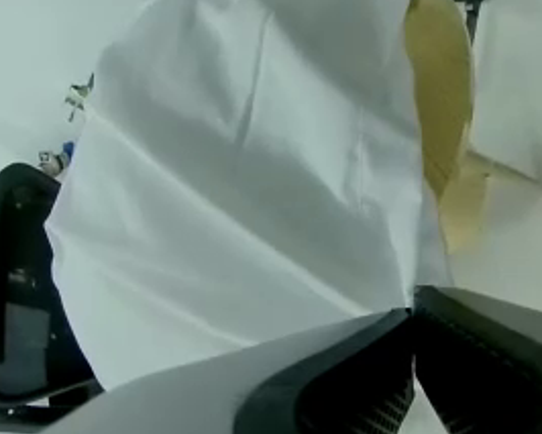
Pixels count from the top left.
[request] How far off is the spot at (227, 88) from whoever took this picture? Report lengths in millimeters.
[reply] 184mm.
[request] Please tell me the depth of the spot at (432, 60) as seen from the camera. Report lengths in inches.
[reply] 9.0in.
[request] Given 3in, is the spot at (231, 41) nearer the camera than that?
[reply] No.
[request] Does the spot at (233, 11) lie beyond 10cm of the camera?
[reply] Yes.
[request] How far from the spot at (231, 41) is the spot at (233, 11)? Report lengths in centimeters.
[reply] 2.2cm.
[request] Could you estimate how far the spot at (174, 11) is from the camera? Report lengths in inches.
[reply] 8.2in.
